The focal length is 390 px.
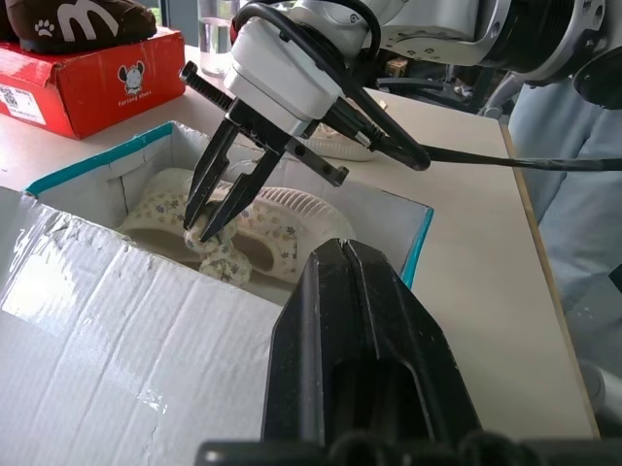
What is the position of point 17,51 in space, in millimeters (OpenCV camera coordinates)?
(-305, -193, 389)

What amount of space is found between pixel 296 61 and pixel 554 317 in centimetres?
29.3

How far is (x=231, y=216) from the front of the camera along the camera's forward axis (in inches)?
8.54

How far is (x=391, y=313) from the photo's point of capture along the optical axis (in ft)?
0.21

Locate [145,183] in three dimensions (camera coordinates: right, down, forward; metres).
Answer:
(-0.127, -0.041, 0.291)

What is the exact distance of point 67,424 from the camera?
141 millimetres

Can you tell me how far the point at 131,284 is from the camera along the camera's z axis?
0.15m

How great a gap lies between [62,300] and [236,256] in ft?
0.35

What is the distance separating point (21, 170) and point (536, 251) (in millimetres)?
526

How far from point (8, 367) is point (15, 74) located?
1.273 feet

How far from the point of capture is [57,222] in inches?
6.76

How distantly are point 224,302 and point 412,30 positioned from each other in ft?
0.61

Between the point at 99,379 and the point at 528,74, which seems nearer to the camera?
the point at 99,379

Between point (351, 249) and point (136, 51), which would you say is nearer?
point (351, 249)

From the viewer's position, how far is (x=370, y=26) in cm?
18.5

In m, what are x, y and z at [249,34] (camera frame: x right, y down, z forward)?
(-0.025, -0.083, 0.155)

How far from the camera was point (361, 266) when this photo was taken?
0.245ft

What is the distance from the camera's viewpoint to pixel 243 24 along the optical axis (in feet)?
0.53

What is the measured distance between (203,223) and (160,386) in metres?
0.11

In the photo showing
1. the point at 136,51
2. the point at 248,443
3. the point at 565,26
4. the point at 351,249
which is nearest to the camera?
the point at 248,443

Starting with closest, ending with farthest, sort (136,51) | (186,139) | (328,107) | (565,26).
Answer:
1. (328,107)
2. (565,26)
3. (186,139)
4. (136,51)

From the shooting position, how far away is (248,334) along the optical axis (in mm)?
143
